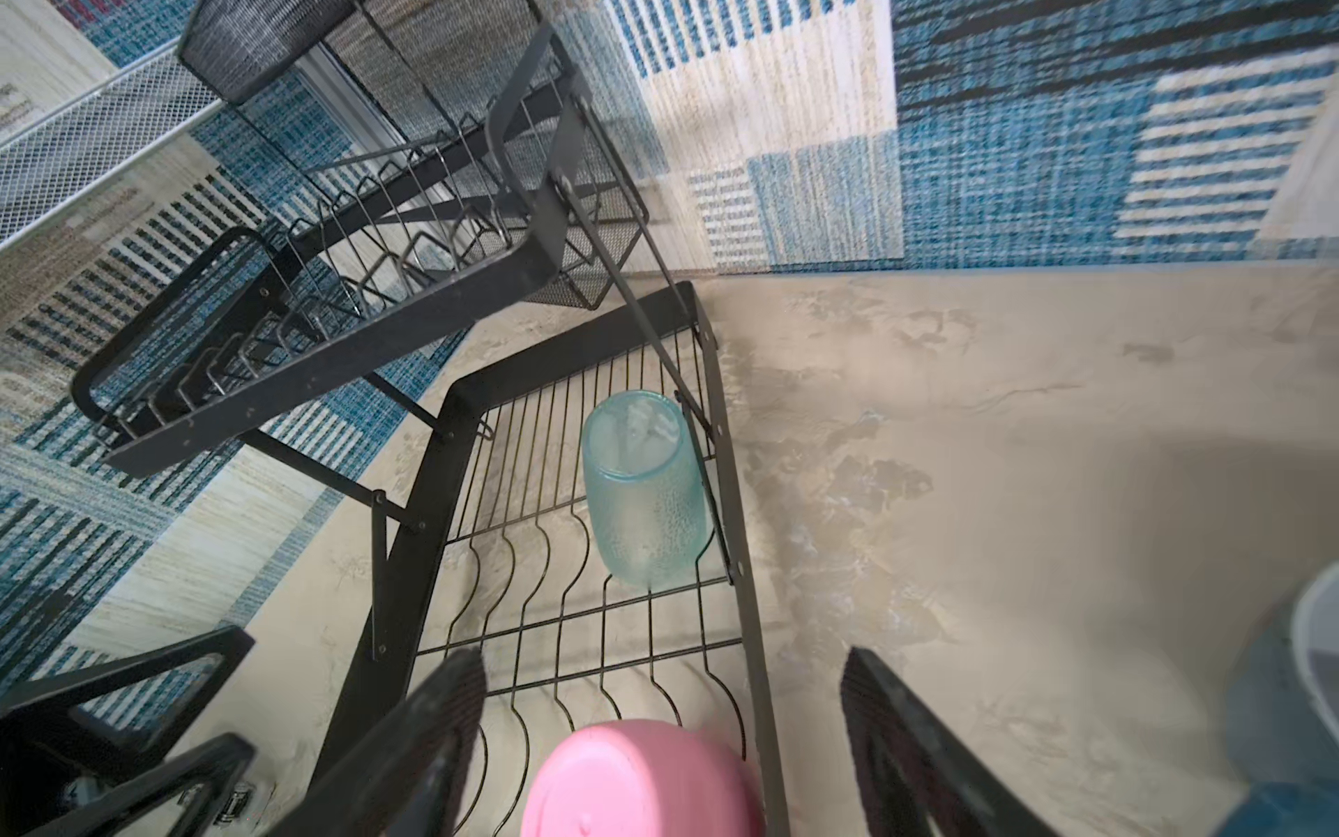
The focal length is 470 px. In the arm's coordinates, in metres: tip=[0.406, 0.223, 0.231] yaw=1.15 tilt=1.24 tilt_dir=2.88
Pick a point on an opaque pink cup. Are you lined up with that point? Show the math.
Opaque pink cup: at (634, 777)
Where the gripper would land if lowered straight down: (840, 802)
Offset right in the image ≈ -0.054 m
Offset up in the image ≈ -0.001 m
Image right, in the arm's axes = (cos(yaw), sin(yaw)) = (cos(1.15), sin(1.15)) = (0.408, 0.913)
Image up, in the arm's axes = (-sin(yaw), cos(yaw)) = (-0.913, 0.408)
Move = offset right × image right + offset up × image up = -0.054 × (0.408, 0.913) + (-0.001) × (-0.913, 0.408) = (-0.021, -0.050) m
New position = tip + move = (0.406, 0.223) + (-0.021, -0.050) = (0.385, 0.173) m
Length of the move = √((-0.021)² + (-0.050)²) = 0.054 m
Lined up (within 0.02 m)? 0.054 ≥ 0.02, so no
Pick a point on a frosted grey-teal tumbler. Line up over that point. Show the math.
Frosted grey-teal tumbler: at (639, 463)
Where the gripper would land if lowered straight down: (840, 802)
Offset right in the image ≈ -0.059 m
Offset up in the image ≈ 0.136 m
Image right, in the arm's axes = (cos(yaw), sin(yaw)) = (cos(1.15), sin(1.15)) = (0.408, 0.913)
Image up, in the arm's axes = (-sin(yaw), cos(yaw)) = (-0.913, 0.408)
Move = offset right × image right + offset up × image up = -0.059 × (0.408, 0.913) + 0.136 × (-0.913, 0.408) = (-0.148, 0.002) m
New position = tip + move = (0.406, 0.223) + (-0.148, 0.002) = (0.258, 0.225) m
Length of the move = √((-0.148)² + 0.002²) = 0.148 m
Lined up already (within 0.02 m)? 0.148 ≥ 0.02, so no
